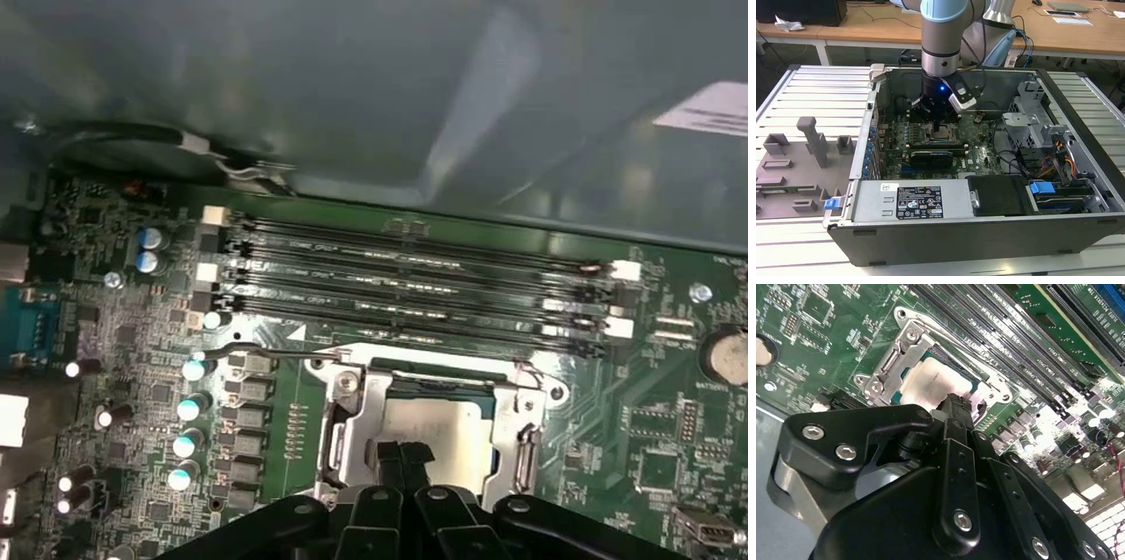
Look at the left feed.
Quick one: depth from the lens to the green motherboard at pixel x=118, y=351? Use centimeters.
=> Around 17.9 cm.
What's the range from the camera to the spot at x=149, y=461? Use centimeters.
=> Close to 17.8 cm.
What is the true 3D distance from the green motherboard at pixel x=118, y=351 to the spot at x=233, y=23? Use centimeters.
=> It comes to 14.6 cm.
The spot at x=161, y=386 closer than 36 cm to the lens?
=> Yes
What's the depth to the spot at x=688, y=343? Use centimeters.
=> Looks like 18.2 cm.
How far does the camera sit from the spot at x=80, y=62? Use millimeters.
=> The spot at x=80, y=62 sits about 93 mm away.
